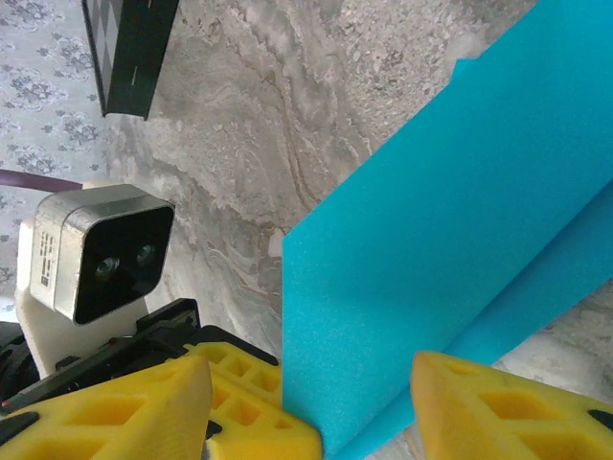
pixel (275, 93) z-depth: 19.9 centimeters
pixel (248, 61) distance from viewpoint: 21.9 centimeters
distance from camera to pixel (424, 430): 8.6 centimeters
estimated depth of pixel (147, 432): 6.1 centimeters
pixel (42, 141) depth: 58.7 centimeters
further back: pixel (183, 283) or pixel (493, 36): pixel (183, 283)
